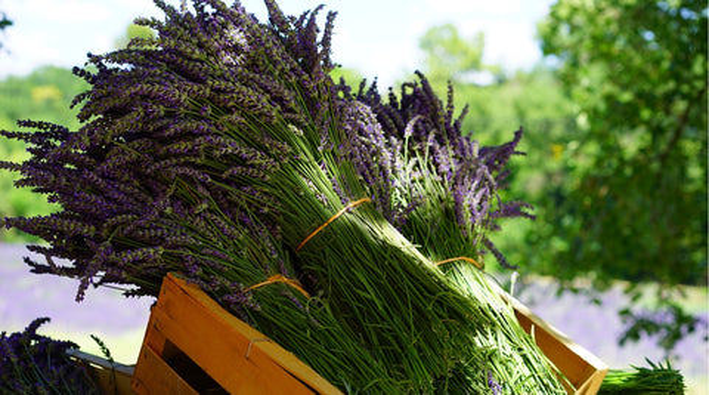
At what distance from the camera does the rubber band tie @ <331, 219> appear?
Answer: 95.8 cm
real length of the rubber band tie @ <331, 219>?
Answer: 9.0 cm
